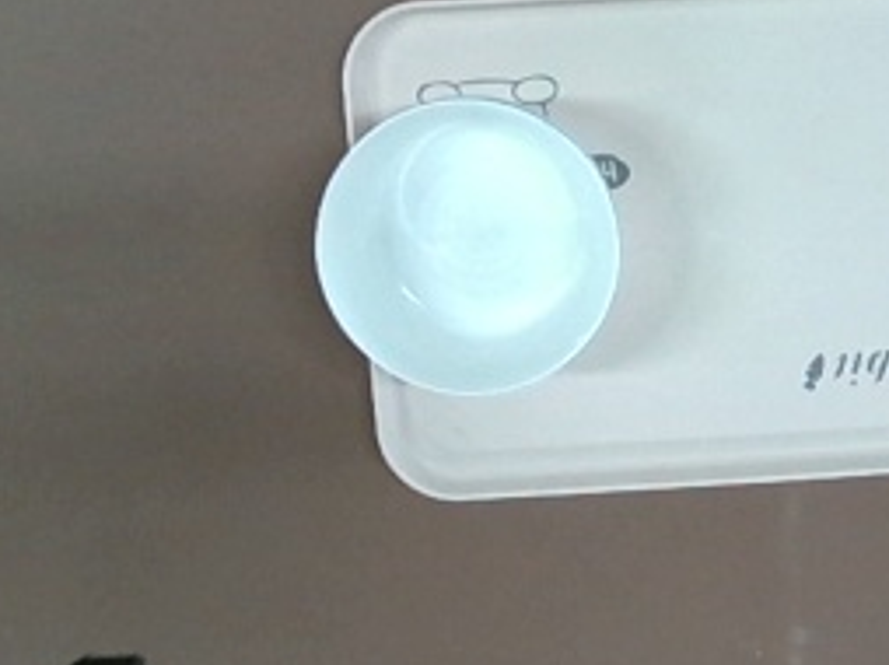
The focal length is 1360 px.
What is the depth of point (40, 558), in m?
0.61
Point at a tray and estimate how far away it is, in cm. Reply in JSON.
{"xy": [862, 201], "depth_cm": 59.1}
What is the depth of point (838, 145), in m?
0.59
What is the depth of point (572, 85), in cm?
58.1
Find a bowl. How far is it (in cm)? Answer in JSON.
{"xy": [467, 246], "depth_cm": 57.5}
